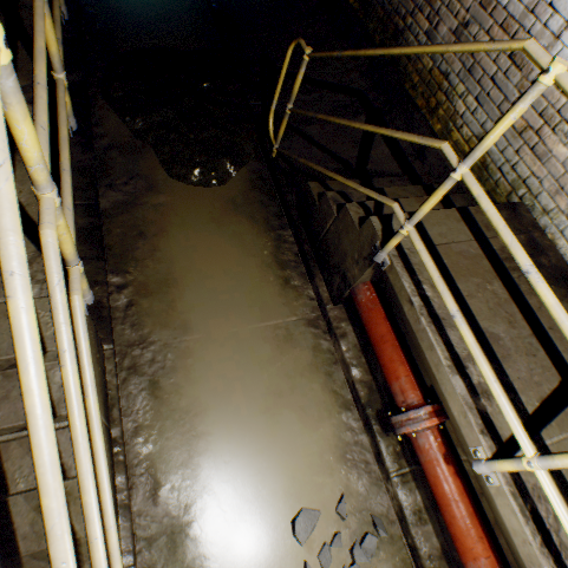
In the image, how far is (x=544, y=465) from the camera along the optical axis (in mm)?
1690

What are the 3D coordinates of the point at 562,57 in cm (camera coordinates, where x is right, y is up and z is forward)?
(188, 154, 264)

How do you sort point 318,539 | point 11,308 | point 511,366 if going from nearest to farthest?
point 11,308 → point 511,366 → point 318,539

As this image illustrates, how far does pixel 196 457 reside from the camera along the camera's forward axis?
8.15ft

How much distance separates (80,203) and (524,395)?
3.31 m

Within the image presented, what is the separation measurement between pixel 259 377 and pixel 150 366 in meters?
0.79

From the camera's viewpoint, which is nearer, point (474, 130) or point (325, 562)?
point (325, 562)

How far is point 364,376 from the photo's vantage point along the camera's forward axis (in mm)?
2956

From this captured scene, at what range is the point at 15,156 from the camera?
2.00 meters

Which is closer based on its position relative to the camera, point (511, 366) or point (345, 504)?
point (511, 366)

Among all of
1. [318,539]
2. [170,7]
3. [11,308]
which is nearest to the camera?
[11,308]

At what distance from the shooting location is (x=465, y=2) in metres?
3.20

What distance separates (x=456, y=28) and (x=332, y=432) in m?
3.54

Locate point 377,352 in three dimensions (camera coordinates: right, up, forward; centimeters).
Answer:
(64, -47, 272)

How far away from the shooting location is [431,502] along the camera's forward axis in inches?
103

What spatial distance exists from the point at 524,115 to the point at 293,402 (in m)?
2.77

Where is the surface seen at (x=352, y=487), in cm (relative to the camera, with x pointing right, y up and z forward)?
(46, -138, 269)

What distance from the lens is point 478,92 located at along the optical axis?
324 centimetres

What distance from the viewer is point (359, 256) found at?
2718 mm

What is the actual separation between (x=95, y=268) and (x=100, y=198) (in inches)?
30.8

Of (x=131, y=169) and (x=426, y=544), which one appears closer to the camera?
(x=426, y=544)

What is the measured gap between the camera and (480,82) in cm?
321

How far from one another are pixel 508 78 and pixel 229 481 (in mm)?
3586
